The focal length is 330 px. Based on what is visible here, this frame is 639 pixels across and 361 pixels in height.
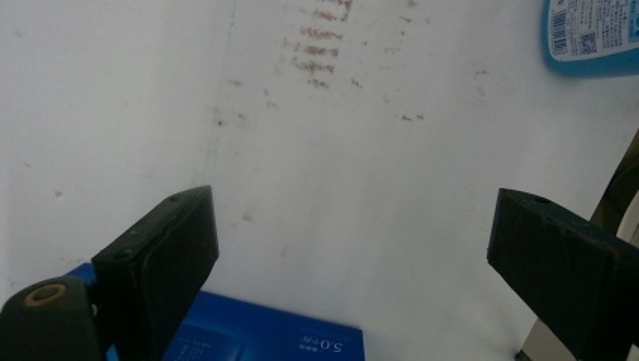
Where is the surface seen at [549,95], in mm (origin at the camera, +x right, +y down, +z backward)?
(163, -61, -231)

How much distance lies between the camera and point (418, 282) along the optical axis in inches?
10.64

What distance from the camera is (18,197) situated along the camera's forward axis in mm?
266

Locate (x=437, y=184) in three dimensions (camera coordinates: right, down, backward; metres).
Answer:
(0.090, 0.002, -0.249)

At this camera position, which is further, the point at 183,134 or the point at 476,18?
the point at 183,134

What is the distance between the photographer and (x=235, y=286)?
278 millimetres

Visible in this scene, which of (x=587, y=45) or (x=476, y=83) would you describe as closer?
(x=587, y=45)

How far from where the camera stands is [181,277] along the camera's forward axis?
0.08 metres

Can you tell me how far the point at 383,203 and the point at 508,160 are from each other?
3.85 inches

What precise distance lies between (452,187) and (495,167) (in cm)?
3.4

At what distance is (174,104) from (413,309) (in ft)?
0.83

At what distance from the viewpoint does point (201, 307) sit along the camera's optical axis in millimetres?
261

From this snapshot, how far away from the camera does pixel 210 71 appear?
0.23 m

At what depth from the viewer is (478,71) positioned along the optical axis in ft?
0.75

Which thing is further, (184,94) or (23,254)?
(23,254)

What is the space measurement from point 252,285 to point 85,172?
16.2cm

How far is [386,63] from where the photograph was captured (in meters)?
0.23

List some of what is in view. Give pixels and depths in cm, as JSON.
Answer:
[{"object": "blue box", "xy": [264, 339], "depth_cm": 24.6}]
